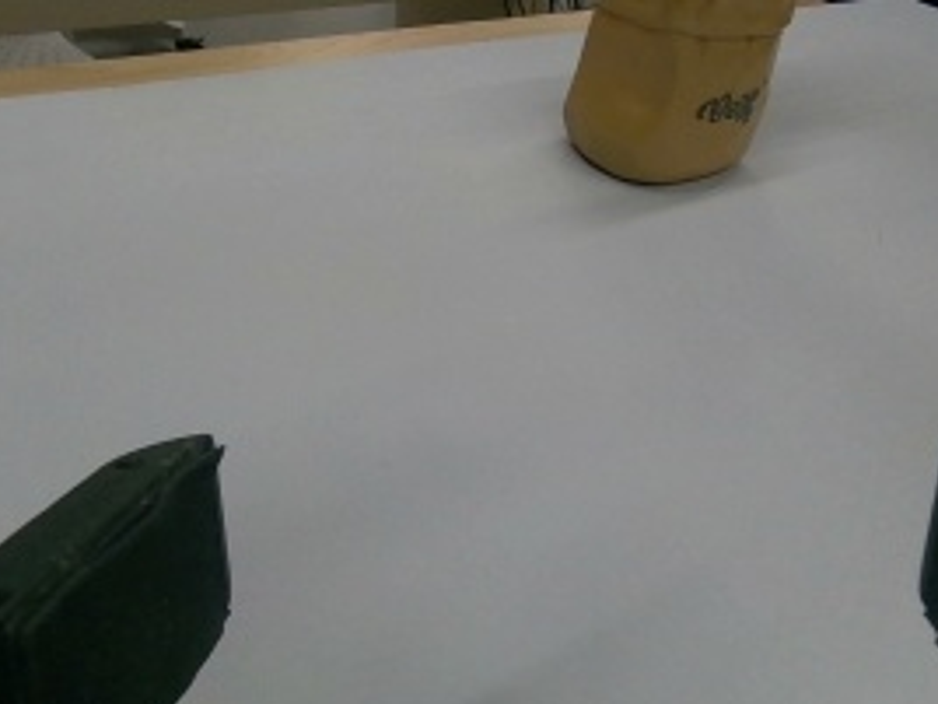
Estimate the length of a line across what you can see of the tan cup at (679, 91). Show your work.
True span ~ 7.8 cm
Edge pixels: (572, 91), (764, 91)
Span in the image = 764 - 572 = 192 px
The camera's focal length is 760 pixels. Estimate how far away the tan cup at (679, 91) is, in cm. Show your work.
Distance = focal length * true span / span in the image = 760 * 7.8 / 192 = 30.9 cm
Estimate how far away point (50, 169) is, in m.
0.283
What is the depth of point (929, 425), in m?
0.220
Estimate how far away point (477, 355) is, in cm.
22.5
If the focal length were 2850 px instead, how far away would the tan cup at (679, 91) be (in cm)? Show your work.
Distance = focal length * true span / span in the image = 2850 * 7.8 / 192 = 115.8 cm
